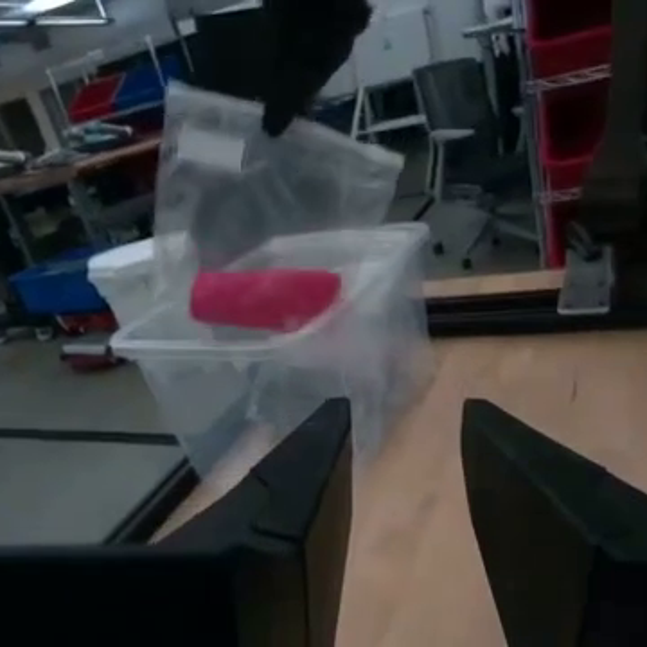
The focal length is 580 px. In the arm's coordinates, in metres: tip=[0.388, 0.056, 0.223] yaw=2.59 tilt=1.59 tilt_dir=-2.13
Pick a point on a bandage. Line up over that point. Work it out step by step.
Bandage: pixel (261, 295)
Where the gripper would land: below the image
Error right in the image ≈ -0.094 m
Error up in the image ≈ 0.319 m
Image right, in the arm's axes = (cos(yaw), sin(yaw)) = (cos(2.59), sin(2.59)) = (-0.852, 0.524)
Image up, in the arm's axes = (-sin(yaw), cos(yaw)) = (-0.524, -0.852)
Move = error right * image right + error up * image up = -0.094 * (-0.852, 0.524) + 0.319 * (-0.524, -0.852) = (-0.087, -0.321) m
New position = tip + move = (0.388, 0.056) + (-0.087, -0.321) = (0.301, -0.265) m
Distance to move = sqrt((-0.087)^2 + (-0.321)^2) = 0.333 m
Lined up to begin with (within 0.02 m)? 0.333 >= 0.02, so no
